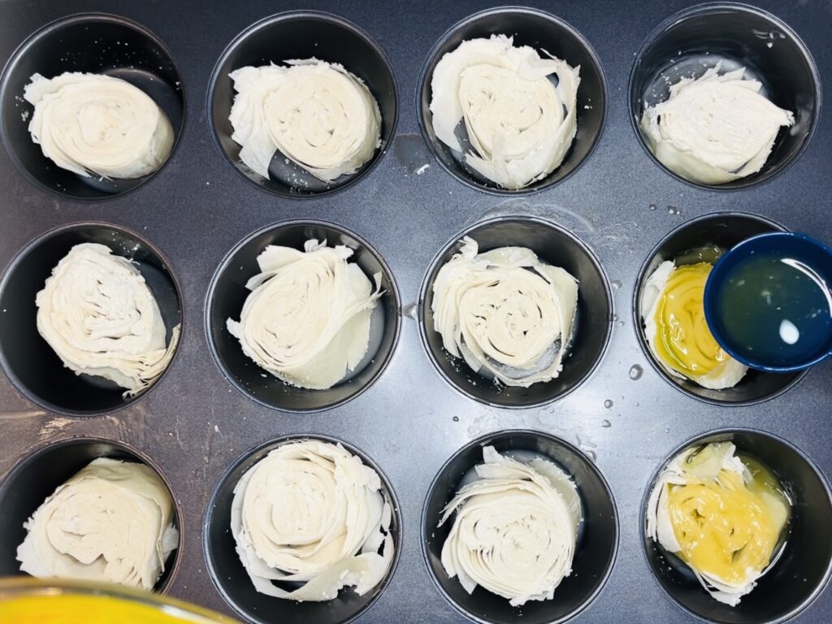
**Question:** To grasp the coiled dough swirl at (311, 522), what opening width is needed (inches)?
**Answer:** 2.4

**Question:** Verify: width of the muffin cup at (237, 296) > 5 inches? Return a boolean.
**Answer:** False

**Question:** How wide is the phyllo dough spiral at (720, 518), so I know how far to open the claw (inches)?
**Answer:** 2.2

